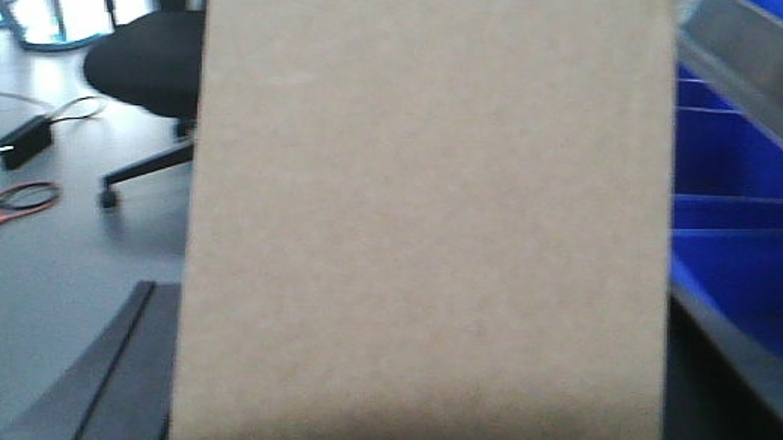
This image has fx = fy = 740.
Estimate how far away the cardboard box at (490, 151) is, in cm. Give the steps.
Physical span ≈ 4.8 cm
Edges: (197, 140), (671, 158)
Span in pixels = sqrt((671 - 197)^2 + (158 - 140)^2) = 474 px
Depth = focal length * physical span / span in pixels = 740 * 4.8 / 474 = 7.5 cm
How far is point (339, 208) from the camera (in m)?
0.07
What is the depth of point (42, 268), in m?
1.56
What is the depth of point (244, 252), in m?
0.07
